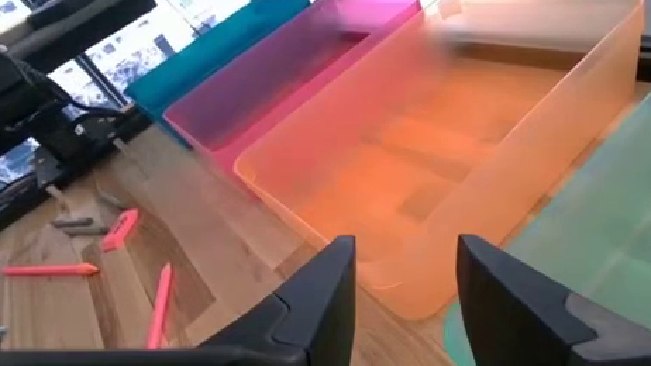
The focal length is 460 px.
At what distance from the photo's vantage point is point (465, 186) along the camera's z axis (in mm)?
224

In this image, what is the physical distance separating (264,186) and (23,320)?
0.285 meters

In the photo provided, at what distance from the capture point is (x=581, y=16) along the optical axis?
12.20 inches

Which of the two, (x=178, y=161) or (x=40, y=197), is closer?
(x=178, y=161)

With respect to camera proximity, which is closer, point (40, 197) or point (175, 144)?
point (175, 144)

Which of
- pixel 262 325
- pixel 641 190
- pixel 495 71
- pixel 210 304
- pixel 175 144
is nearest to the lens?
pixel 262 325

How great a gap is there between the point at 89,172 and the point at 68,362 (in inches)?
28.87

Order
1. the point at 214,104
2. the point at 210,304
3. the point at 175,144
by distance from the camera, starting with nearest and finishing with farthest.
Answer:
the point at 210,304 < the point at 214,104 < the point at 175,144

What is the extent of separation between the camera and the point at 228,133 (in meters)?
0.561

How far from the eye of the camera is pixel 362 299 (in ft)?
0.945

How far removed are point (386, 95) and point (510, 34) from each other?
12.0 cm

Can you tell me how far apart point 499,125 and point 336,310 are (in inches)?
12.09

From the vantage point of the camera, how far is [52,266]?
0.519 meters

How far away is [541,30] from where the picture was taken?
0.348 metres

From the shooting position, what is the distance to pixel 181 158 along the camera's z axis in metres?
0.579

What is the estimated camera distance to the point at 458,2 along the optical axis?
0.398 metres

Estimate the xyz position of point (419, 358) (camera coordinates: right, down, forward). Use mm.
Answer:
(51, 95, 242)

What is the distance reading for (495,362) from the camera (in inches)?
3.13

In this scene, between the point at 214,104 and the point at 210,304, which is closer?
the point at 210,304

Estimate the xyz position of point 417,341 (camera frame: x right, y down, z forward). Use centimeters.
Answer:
(5.2, 8.8, 25.0)

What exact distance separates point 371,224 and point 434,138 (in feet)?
0.315

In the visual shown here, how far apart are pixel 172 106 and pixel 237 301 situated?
277 millimetres

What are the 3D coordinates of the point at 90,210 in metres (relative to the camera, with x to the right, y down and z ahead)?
(-0.287, 0.034, 0.588)
